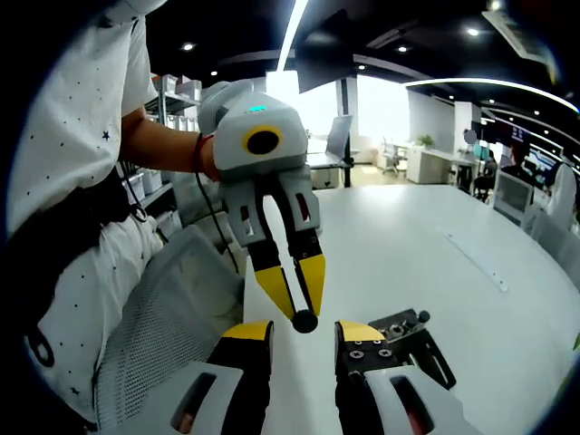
The spot at (181, 304) is how far from the camera?
1: 2.6 feet
2: 1.5 feet
3: 4.6 feet
4: 0.8 feet
Answer: 4: 0.8 feet
How far does the spot at (401, 139) lie from the point of view of this shot?
1: 22.3 feet
2: 13.8 feet
Answer: 2: 13.8 feet
The spot at (323, 384) — depth?
1: 0.7 feet
2: 1.0 feet
3: 1.4 feet
Answer: 1: 0.7 feet
Find the depth of the spot at (181, 98).
1: 1.4 feet
2: 5.8 feet
3: 3.6 feet
4: 2.3 feet
Answer: 2: 5.8 feet
The spot at (411, 138) or the spot at (428, 286), farther from camera?
1: the spot at (428, 286)
2: the spot at (411, 138)
Answer: 2: the spot at (411, 138)
